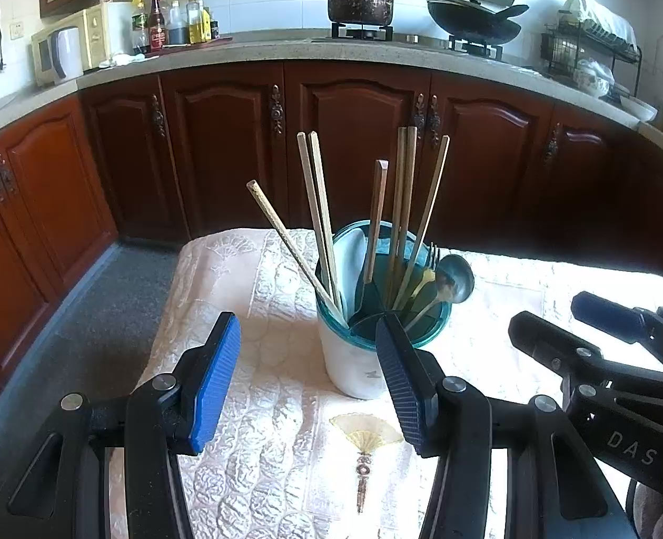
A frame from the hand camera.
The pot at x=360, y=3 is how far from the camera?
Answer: 72 centimeters.
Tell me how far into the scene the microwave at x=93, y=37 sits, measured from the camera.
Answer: 77 centimeters.
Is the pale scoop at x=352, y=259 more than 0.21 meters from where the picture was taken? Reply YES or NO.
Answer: YES.
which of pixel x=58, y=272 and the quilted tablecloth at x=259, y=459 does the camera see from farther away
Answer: Pixel x=58, y=272.
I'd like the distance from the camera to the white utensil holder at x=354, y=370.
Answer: 27 centimeters.
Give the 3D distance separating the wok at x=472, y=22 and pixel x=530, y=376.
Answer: 98 centimeters.
